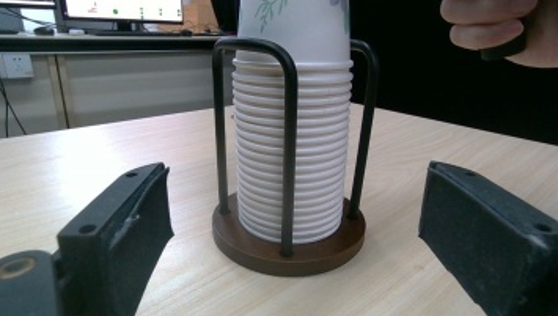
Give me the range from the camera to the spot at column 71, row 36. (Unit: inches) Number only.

50.2

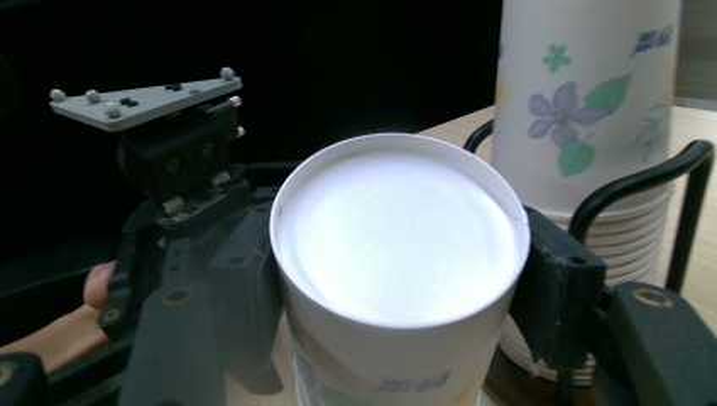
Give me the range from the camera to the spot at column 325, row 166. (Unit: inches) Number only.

3.6

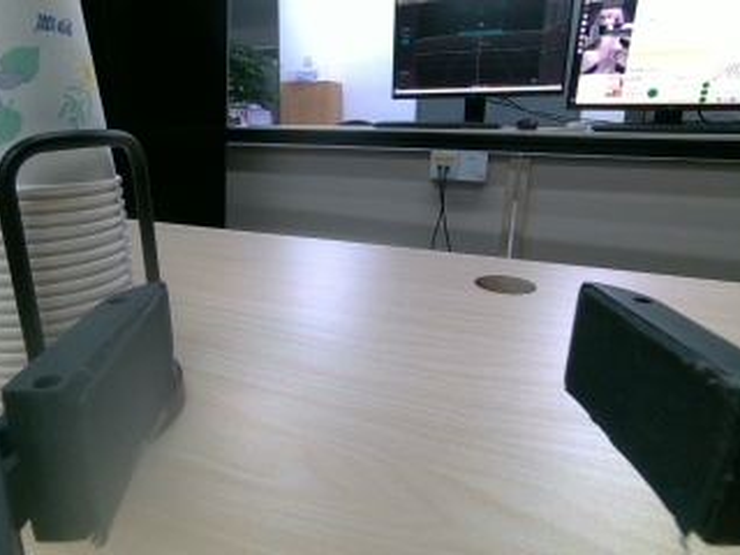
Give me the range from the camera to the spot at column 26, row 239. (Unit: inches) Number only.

6.8

